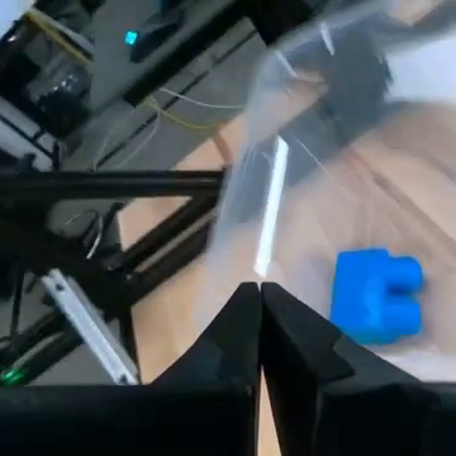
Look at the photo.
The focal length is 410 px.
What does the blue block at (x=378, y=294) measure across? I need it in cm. ~5.9 cm
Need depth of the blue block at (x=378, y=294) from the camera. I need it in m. ~0.293 m
